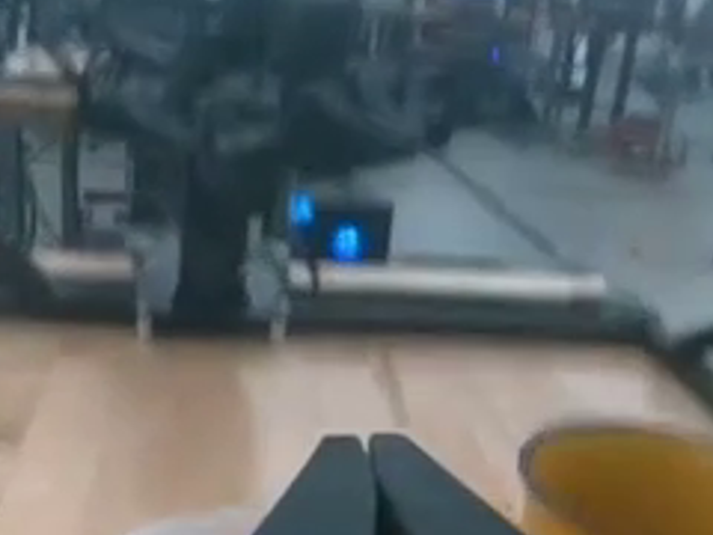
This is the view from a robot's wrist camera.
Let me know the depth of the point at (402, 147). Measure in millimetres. 598 mm.
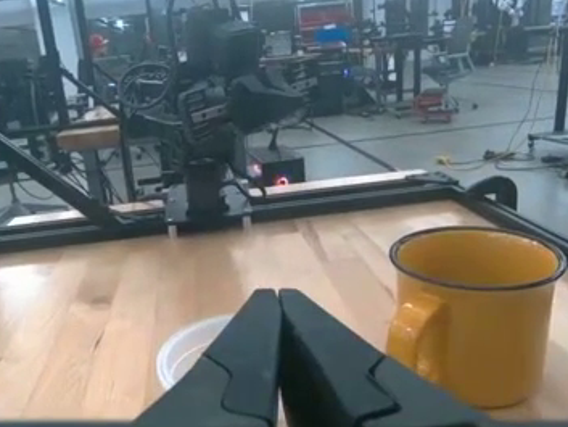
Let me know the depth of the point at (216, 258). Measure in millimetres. 646 mm.
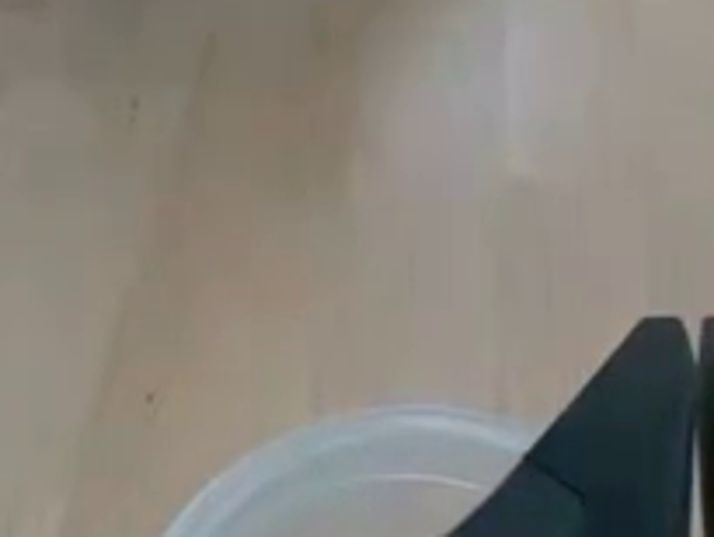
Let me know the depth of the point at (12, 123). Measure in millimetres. 321 mm.
